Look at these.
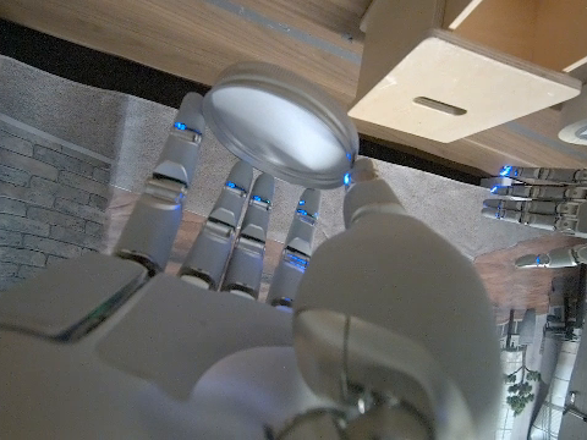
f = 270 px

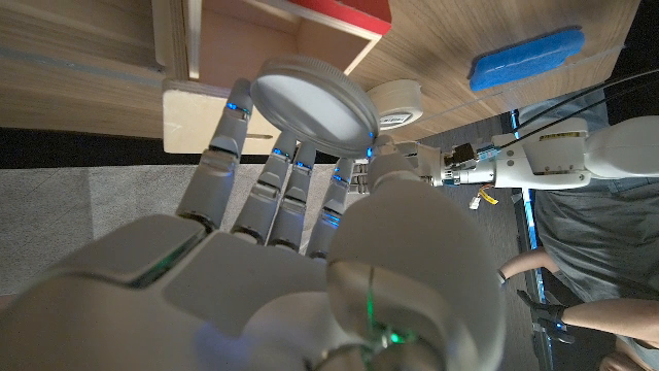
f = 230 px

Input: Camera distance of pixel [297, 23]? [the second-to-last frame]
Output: 359 mm
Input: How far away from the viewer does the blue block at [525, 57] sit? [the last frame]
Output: 354 mm
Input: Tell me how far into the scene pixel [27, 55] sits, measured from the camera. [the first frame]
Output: 467 mm
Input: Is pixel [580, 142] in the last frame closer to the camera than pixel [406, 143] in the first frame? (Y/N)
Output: Y
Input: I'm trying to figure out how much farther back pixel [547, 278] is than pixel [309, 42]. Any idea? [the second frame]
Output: 1277 mm
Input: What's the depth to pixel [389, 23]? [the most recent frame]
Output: 144 mm
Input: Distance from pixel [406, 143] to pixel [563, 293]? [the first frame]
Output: 739 mm
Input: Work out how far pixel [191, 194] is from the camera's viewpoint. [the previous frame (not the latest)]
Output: 525 mm
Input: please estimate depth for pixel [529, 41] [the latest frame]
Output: 353 mm
